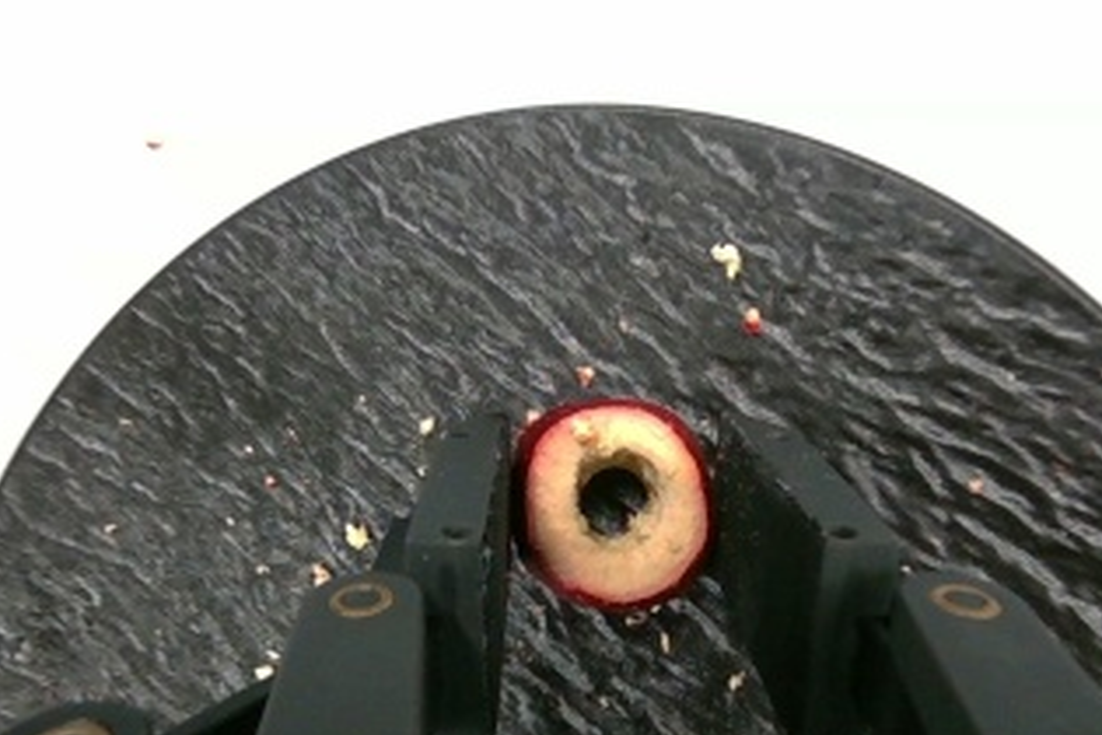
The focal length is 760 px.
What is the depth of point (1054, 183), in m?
0.126
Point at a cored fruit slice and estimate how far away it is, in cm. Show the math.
Position in the image: (624, 460)
Opposite edges: (613, 400), (613, 607)
Span in the image = 607 - 400 = 207 px
True span ≈ 2.3 cm
Depth = focal length * true span / span in the image = 760 * 2.3 / 207 = 8.4 cm
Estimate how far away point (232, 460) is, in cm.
13.7
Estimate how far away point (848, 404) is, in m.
0.113
